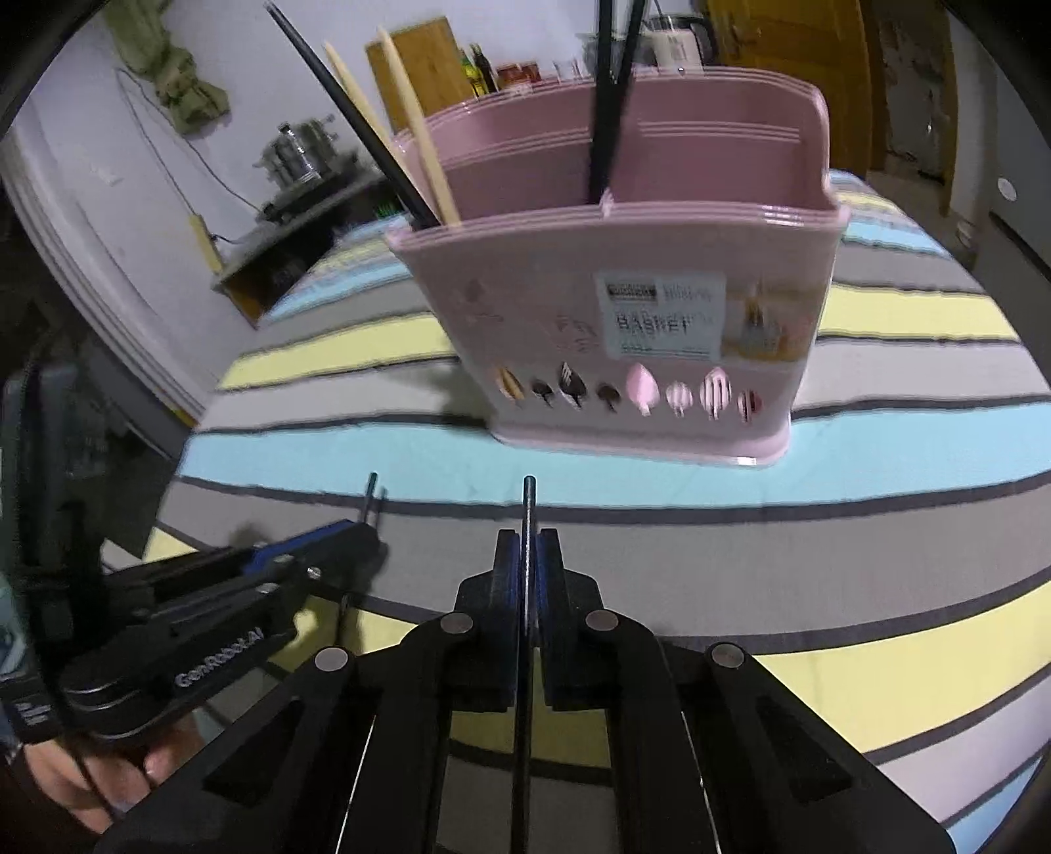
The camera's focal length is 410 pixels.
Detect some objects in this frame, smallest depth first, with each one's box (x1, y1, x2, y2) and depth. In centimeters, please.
pink plastic basket: [388, 70, 847, 464]; 11.1 cm
wooden chopstick: [378, 28, 461, 225]; 13.2 cm
metal pot: [254, 119, 337, 190]; 88.5 cm

